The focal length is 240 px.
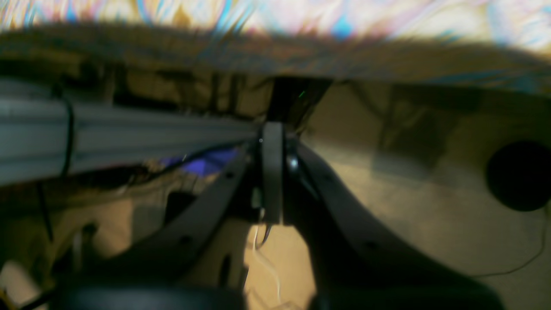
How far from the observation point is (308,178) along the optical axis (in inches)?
3.23

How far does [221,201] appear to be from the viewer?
7.1 centimetres

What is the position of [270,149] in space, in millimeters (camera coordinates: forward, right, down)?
(95, -2, -2)

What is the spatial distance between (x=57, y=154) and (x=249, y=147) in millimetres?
197

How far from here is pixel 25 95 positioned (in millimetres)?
185

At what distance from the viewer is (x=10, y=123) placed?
16.7cm

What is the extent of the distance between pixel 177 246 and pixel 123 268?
1.1cm

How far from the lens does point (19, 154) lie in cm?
17.5

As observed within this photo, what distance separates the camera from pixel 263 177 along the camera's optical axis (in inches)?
3.71

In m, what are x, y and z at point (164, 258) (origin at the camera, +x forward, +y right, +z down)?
(0.051, -0.024, 0.022)

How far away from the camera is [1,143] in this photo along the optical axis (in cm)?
16.5

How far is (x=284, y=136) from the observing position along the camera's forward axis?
101mm

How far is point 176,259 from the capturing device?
0.051 m

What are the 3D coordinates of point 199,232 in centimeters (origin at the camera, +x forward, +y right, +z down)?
(6.0, -1.9, 2.0)

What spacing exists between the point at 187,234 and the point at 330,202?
4.0 cm
